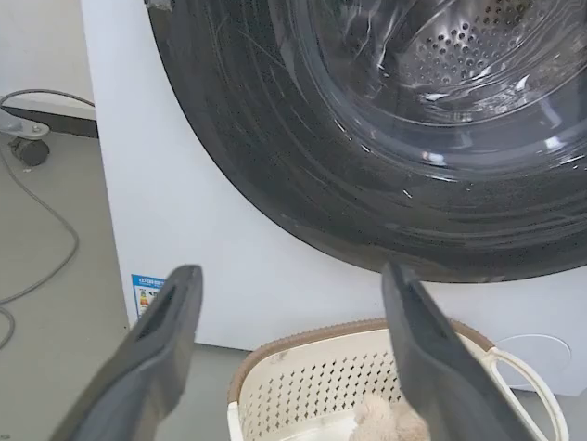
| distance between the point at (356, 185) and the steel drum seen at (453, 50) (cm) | 14.4 |
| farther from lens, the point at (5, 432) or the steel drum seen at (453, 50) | point at (5, 432) |
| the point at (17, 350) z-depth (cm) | 59.7 |
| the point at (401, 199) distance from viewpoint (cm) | 41.4 |
